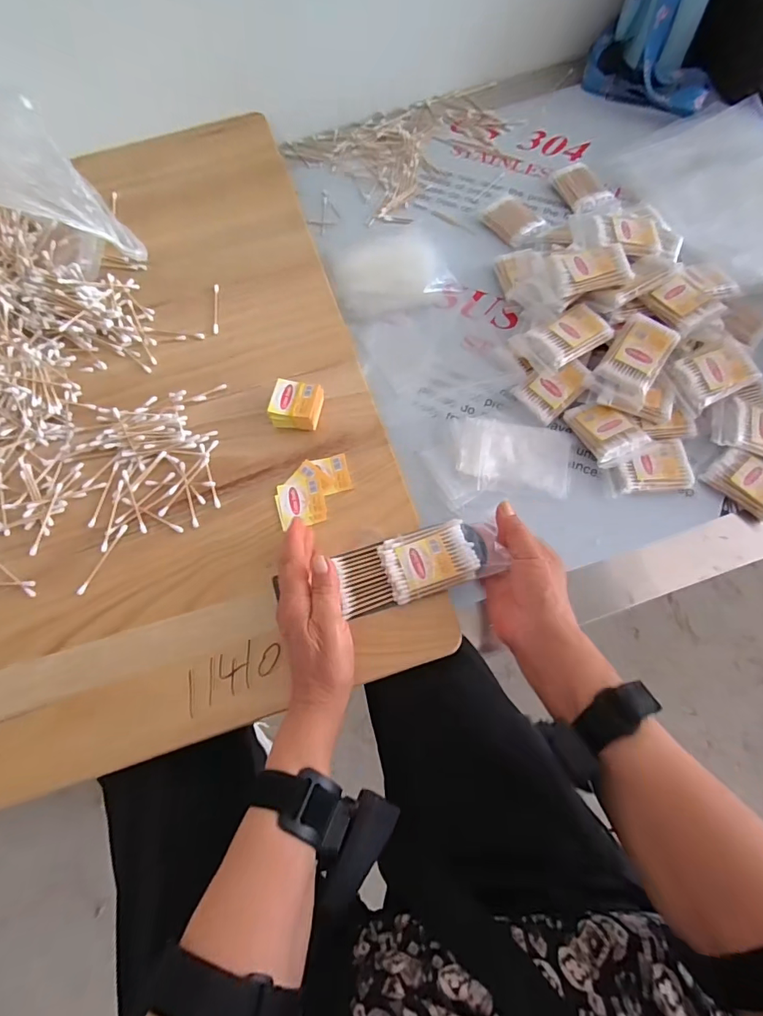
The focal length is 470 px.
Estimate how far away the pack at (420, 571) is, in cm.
42.0
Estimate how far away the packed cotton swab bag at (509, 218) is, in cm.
61.9
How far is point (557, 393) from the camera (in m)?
0.51
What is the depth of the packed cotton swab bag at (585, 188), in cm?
63.4
